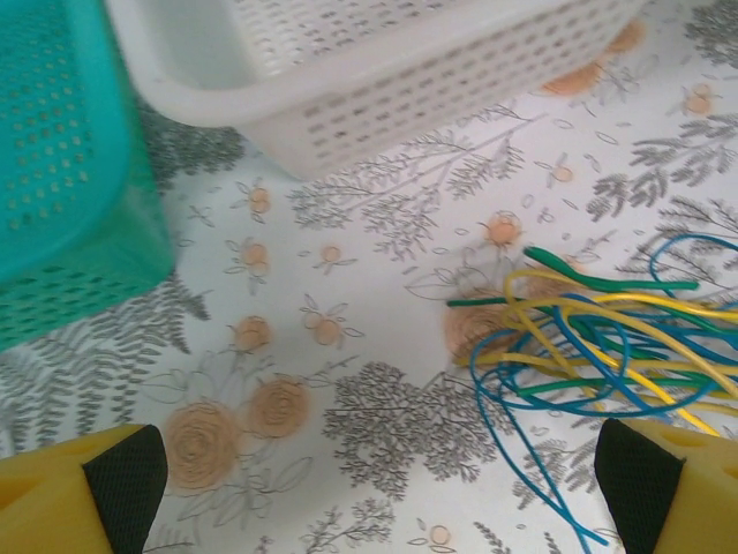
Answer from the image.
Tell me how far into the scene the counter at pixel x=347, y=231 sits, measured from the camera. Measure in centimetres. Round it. Around 24 cm.
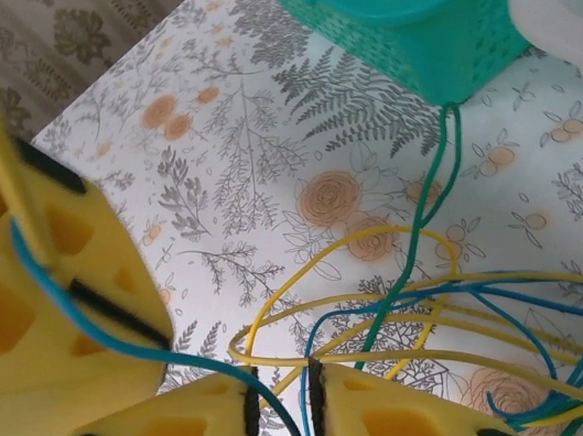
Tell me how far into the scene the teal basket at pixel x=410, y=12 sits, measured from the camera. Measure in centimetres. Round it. Around 16 cm.
